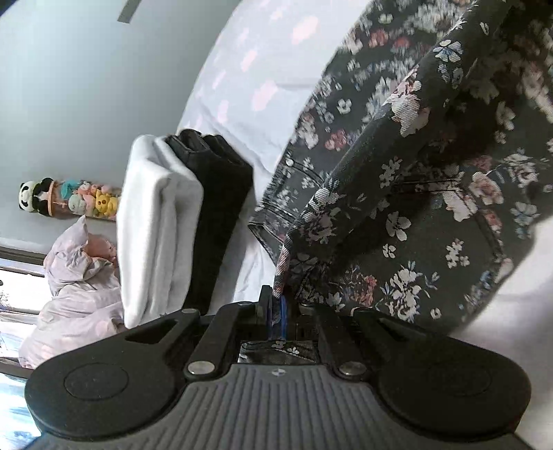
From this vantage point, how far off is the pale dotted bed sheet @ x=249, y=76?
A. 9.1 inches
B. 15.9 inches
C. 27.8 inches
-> B
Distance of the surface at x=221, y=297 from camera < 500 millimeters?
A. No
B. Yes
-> B
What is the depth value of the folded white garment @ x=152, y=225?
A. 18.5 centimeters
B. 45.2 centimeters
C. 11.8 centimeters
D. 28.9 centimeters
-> D
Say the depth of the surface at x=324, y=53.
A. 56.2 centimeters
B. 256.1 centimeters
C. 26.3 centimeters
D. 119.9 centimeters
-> C
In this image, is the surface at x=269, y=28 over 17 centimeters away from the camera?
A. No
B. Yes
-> B
